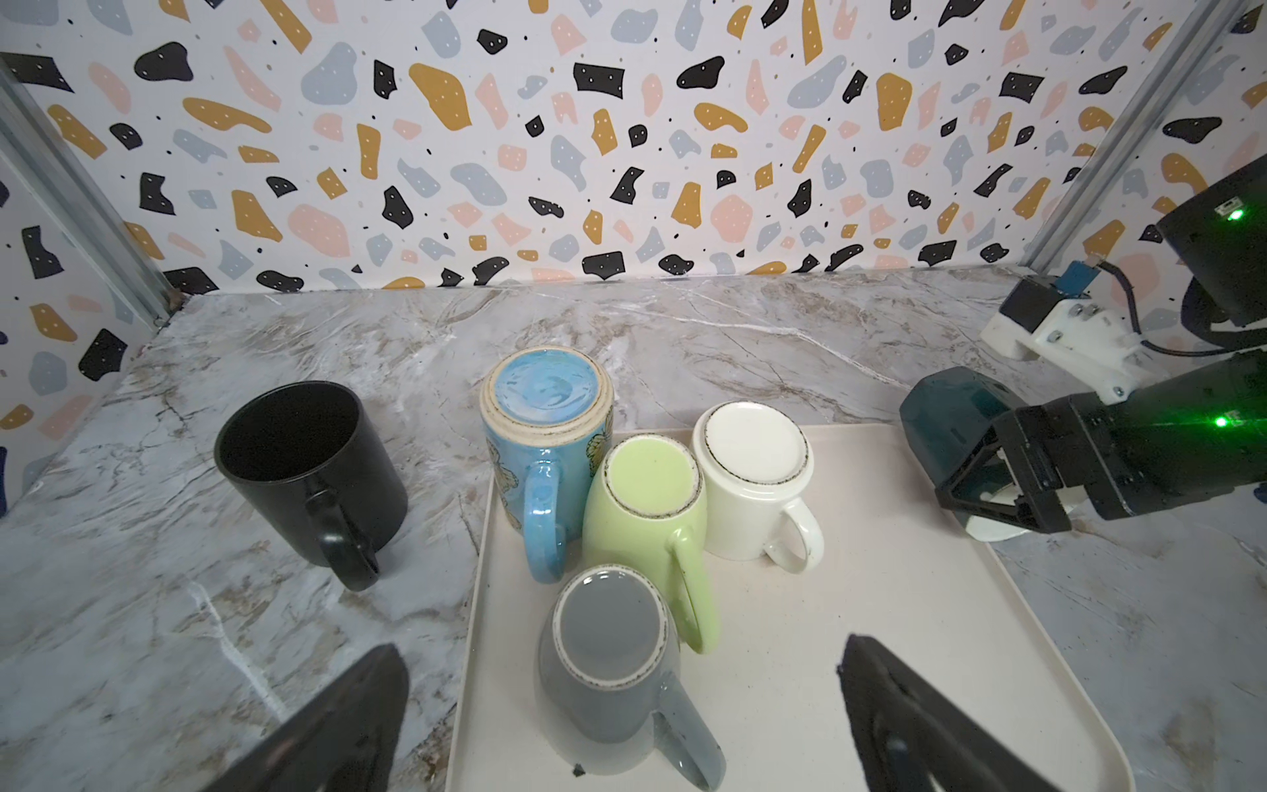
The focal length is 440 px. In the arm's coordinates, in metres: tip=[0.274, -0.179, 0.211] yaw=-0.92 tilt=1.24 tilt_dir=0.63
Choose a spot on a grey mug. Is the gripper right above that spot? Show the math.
Grey mug: pixel (608, 659)
Going straight down, the gripper lands at: (600, 790)
Gap right in the picture: about -0.001 m
Gap up in the picture: about 0.031 m
Picture right, in the arm's axes = (cos(yaw), sin(yaw)) = (cos(-0.92), sin(-0.92)) = (0.606, -0.796)
Picture up, in the arm's axes = (-sin(yaw), cos(yaw)) = (0.796, 0.606)
Move = gap right * picture right + gap up * picture up = -0.001 * (0.606, -0.796) + 0.031 * (0.796, 0.606) = (0.024, 0.020) m
Goal = tip + move = (0.274, -0.179) + (0.024, 0.020) = (0.298, -0.159) m
Length of the move = sqrt(0.024^2 + 0.020^2) = 0.031 m
Lined up (within 0.02 m)? 0.031 >= 0.02, so no
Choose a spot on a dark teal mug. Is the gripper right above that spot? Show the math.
Dark teal mug: pixel (949, 428)
Going straight down, the gripper lands at: (600, 790)
Gap right in the picture: about 0.242 m
Gap up in the picture: about 0.188 m
Picture right, in the arm's axes = (cos(yaw), sin(yaw)) = (cos(-0.92), sin(-0.92)) = (0.606, -0.796)
Picture up, in the arm's axes = (-sin(yaw), cos(yaw)) = (0.796, 0.606)
Move = gap right * picture right + gap up * picture up = 0.242 * (0.606, -0.796) + 0.188 * (0.796, 0.606) = (0.296, -0.079) m
Goal = tip + move = (0.274, -0.179) + (0.296, -0.079) = (0.570, -0.258) m
Length of the move = sqrt(0.296^2 + (-0.079)^2) = 0.306 m
Lined up (within 0.02 m)? 0.306 >= 0.02, so no
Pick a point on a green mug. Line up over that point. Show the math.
Green mug: pixel (647, 500)
Going straight down, the gripper lands at: (600, 790)
Gap right in the picture: about 0.018 m
Gap up in the picture: about 0.104 m
Picture right, in the arm's axes = (cos(yaw), sin(yaw)) = (cos(-0.92), sin(-0.92)) = (0.606, -0.796)
Picture up, in the arm's axes = (-sin(yaw), cos(yaw)) = (0.796, 0.606)
Move = gap right * picture right + gap up * picture up = 0.018 * (0.606, -0.796) + 0.104 * (0.796, 0.606) = (0.094, 0.049) m
Goal = tip + move = (0.274, -0.179) + (0.094, 0.049) = (0.368, -0.130) m
Length of the move = sqrt(0.094^2 + 0.049^2) = 0.106 m
Lined up before moving (within 0.02 m)? 0.106 >= 0.02, so no
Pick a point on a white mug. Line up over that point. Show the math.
White mug: pixel (751, 480)
Going straight down, the gripper lands at: (600, 790)
Gap right in the picture: about 0.086 m
Gap up in the picture: about 0.134 m
Picture right, in the arm's axes = (cos(yaw), sin(yaw)) = (cos(-0.92), sin(-0.92)) = (0.606, -0.796)
Picture up, in the arm's axes = (-sin(yaw), cos(yaw)) = (0.796, 0.606)
Move = gap right * picture right + gap up * picture up = 0.086 * (0.606, -0.796) + 0.134 * (0.796, 0.606) = (0.159, 0.013) m
Goal = tip + move = (0.274, -0.179) + (0.159, 0.013) = (0.433, -0.166) m
Length of the move = sqrt(0.159^2 + 0.013^2) = 0.160 m
Lined up before moving (within 0.02 m)? 0.160 >= 0.02, so no
